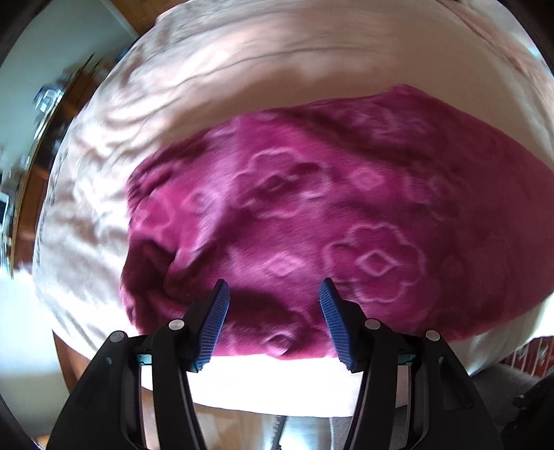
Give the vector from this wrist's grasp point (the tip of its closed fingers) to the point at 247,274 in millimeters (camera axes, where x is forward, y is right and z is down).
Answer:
(55, -24, 4)

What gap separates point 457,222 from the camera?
0.155 metres

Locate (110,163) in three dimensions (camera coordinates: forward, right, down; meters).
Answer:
(0.302, -0.310, -0.124)

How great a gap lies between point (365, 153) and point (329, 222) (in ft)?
0.246

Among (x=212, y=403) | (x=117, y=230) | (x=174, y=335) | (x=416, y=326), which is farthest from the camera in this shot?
(x=117, y=230)

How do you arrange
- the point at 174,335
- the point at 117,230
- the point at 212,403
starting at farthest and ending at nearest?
the point at 117,230 → the point at 212,403 → the point at 174,335

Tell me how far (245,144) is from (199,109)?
159mm

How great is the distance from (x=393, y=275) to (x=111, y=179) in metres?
0.439

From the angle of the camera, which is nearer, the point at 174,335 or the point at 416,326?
the point at 174,335

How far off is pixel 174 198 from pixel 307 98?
0.199 m

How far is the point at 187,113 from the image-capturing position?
0.916 ft

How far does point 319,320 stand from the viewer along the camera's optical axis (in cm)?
17.2

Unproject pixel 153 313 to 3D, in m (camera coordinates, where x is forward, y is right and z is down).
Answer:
(0.166, -0.113, 0.078)

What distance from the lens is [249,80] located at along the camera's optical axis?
0.849 feet

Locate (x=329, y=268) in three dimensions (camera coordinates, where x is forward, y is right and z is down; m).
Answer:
(0.180, 0.047, 0.033)

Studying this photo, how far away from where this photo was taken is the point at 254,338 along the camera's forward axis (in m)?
0.163

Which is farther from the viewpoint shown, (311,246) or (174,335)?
(311,246)

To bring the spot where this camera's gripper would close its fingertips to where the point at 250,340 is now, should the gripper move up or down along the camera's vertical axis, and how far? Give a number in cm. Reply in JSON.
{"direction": "down", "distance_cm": 5.8}

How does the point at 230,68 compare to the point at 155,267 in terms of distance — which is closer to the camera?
the point at 155,267

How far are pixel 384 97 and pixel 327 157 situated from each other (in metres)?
0.112

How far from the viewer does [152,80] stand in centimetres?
29.8

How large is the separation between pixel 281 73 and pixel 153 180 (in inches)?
8.84

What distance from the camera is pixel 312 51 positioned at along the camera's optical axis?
0.241 metres

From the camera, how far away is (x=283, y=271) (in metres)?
0.184

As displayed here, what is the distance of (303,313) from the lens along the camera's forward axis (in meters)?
0.177

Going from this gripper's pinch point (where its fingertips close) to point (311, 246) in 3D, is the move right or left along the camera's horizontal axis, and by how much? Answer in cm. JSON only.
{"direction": "right", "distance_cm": 3.2}

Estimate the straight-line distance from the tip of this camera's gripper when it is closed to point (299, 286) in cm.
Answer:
5.8
